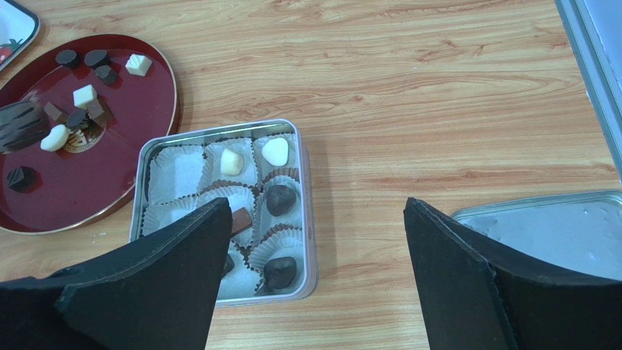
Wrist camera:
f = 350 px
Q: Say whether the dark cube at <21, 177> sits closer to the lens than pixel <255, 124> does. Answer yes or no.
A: no
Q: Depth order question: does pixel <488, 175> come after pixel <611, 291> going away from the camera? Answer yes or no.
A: yes
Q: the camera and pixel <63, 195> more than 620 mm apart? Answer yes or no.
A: no
